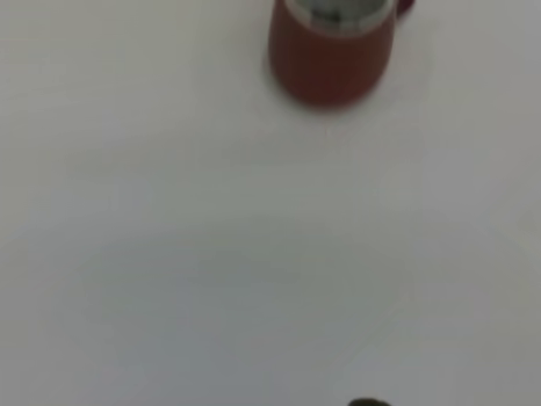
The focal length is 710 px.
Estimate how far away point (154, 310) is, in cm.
48.6
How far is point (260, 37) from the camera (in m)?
0.567
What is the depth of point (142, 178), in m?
0.521
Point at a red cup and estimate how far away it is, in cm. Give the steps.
Location: (329, 57)
Opposite edges: (269, 53), (389, 53)
Span in pixels = 389 - 269 = 120 px
Actual span ≈ 8.7 cm
Depth = focal length · actual span / span in pixels = 710 · 8.7 / 120 = 51.5 cm
